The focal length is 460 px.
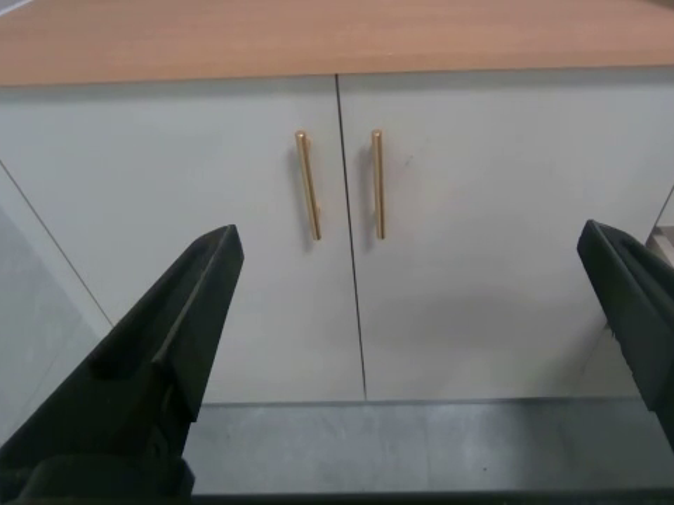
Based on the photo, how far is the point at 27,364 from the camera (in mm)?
657

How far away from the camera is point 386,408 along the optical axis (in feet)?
3.26

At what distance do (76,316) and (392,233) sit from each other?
51.4 cm

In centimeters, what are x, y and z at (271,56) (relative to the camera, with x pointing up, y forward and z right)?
(18.7, 44.7, -6.2)

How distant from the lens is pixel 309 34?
0.47 meters

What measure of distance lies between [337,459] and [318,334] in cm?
33.5

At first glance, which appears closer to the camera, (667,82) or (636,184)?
(667,82)

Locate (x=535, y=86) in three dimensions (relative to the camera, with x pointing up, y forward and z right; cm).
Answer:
(16.9, 45.1, 20.1)

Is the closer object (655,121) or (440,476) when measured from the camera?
(655,121)

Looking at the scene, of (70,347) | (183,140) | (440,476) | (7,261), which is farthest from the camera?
(440,476)

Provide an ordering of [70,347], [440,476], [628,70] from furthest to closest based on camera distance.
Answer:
[440,476]
[70,347]
[628,70]

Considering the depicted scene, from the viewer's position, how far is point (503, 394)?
866mm

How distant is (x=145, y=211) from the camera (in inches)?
23.54

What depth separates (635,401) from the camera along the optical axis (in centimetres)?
93.5

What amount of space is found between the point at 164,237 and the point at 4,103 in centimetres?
21.7

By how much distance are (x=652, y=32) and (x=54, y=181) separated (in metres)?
0.68

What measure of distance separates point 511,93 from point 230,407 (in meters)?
0.87

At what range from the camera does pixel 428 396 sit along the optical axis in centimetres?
88.4

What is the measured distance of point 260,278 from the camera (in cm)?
67.2

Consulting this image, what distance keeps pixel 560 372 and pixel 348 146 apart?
59.7 cm

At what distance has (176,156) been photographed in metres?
0.54

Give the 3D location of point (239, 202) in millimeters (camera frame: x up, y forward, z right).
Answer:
(61, 578, -119)
